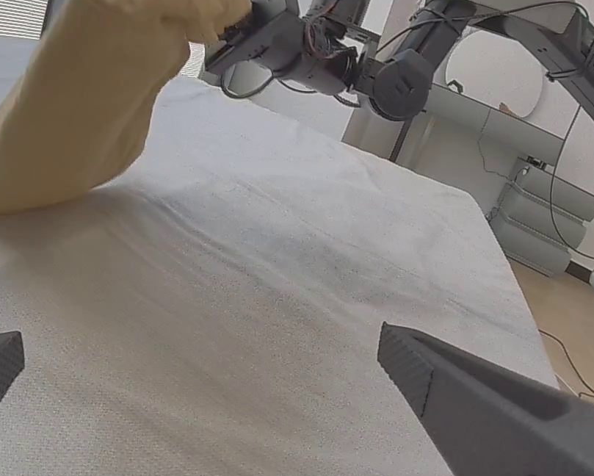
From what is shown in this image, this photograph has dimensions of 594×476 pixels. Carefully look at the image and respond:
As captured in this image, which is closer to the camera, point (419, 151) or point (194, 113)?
point (194, 113)

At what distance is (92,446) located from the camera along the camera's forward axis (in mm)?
162

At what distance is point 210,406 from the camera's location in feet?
0.719

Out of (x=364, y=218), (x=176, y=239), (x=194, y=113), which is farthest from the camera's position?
(x=194, y=113)

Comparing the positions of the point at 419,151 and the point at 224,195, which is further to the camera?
the point at 419,151

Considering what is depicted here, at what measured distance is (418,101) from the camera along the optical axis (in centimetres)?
38.1

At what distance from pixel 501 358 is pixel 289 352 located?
25.8 cm

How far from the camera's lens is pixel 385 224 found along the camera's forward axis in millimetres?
619

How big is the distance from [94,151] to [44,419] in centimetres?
18.7

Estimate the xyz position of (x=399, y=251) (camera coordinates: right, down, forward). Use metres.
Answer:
(0.142, 0.021, 0.544)

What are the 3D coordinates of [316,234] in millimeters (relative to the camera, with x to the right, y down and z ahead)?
(25, -4, 483)

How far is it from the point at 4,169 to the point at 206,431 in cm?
22.2

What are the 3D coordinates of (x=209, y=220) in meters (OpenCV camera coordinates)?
(-0.092, -0.017, 0.403)

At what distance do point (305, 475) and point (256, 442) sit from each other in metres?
0.033

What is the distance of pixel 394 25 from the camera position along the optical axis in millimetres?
1923

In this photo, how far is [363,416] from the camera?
266 mm

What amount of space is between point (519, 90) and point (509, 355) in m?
2.564

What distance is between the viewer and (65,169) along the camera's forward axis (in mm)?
249

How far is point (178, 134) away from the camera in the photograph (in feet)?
2.018

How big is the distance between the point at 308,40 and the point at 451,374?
0.315m

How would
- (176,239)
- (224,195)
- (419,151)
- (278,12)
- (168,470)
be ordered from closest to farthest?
(168,470) → (278,12) → (176,239) → (224,195) → (419,151)

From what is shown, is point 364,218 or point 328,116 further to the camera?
point 328,116

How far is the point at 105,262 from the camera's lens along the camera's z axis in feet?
0.895
